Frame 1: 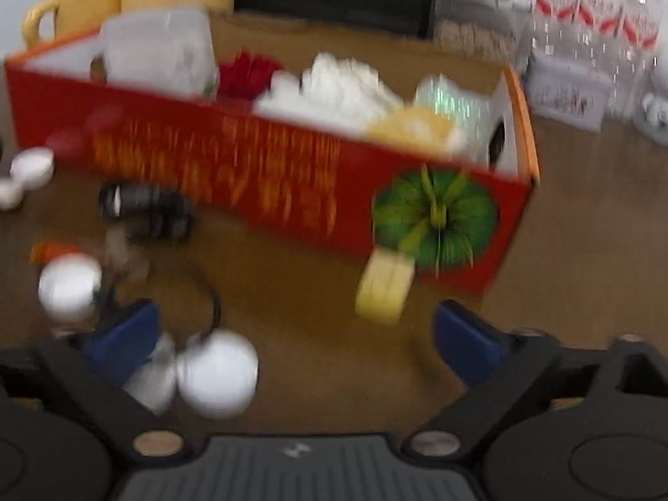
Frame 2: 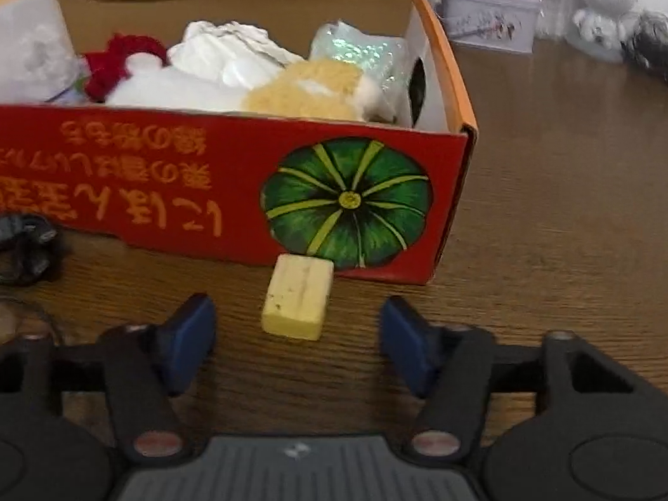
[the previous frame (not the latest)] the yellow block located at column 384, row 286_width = 0.023 metres.
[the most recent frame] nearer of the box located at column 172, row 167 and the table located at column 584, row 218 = The box.
